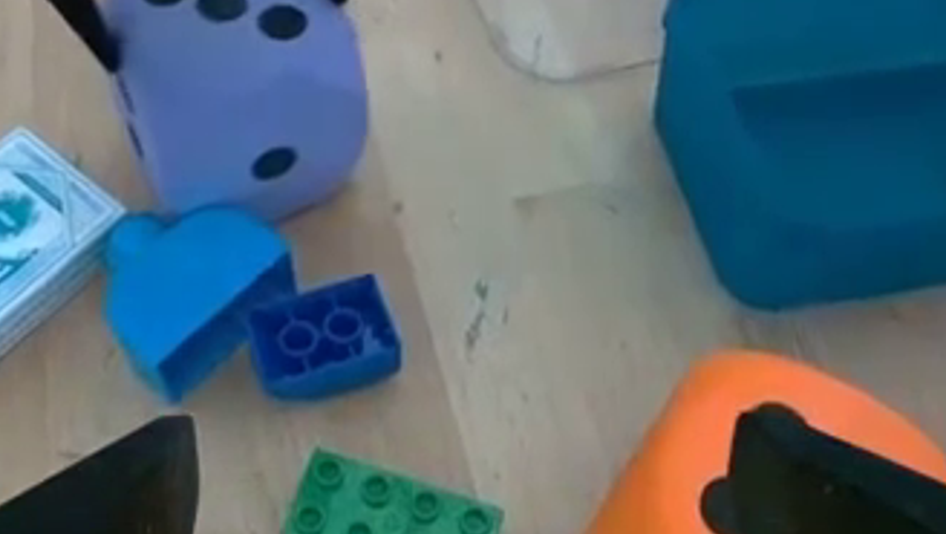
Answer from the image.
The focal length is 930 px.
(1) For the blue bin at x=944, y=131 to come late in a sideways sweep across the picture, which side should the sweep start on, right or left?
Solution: Left
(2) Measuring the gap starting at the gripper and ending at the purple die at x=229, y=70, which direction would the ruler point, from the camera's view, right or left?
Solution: Left
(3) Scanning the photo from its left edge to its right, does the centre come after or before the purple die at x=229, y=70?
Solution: After
